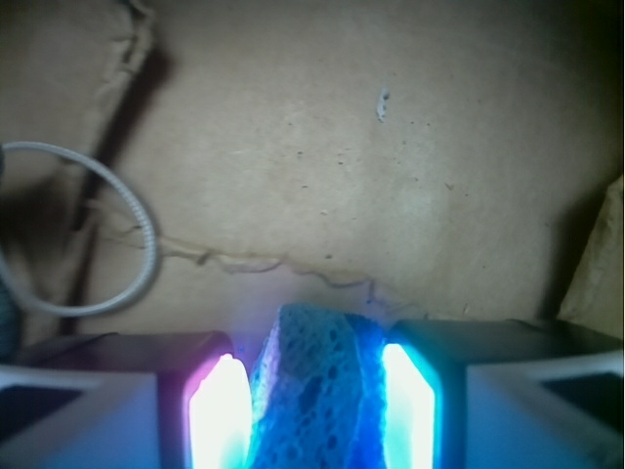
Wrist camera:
Please tell me the depth of the spot at pixel (81, 318) as seen from the camera.
Answer: About 7 centimetres
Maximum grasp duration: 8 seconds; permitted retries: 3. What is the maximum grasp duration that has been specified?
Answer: The maximum grasp duration is 8 seconds.
Would the spot at pixel (283, 185) be more than 4.7 centimetres from the camera in this shot? True or false?
Answer: True
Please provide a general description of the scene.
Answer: The view shows a worn brown cardboard surface with torn edges and small specks of debris. At the bottom, two gripper fingers with brightly glowing tips are positioned on either side of a porous, sponge-like object lit in blue. A thin grey cord forms a loop on the left side.
Camera distance of the point at (391, 147)?
Answer: About 7 centimetres
Where along the depth axis is the spot at pixel (227, 183), counting from the camera?
Answer: About 7 centimetres
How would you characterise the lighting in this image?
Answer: The lighting is uneven, with dim, shadowy surroundings and overexposed coloured glows near the bottom.
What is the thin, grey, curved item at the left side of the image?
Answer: It appears to be a loop of cord or cable.
